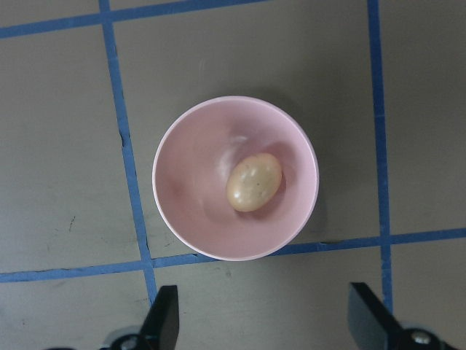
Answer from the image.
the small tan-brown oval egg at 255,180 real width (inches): 2.2
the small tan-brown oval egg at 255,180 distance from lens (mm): 286
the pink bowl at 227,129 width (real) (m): 0.133
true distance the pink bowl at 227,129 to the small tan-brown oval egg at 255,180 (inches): 2.1
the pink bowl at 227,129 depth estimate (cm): 30.0
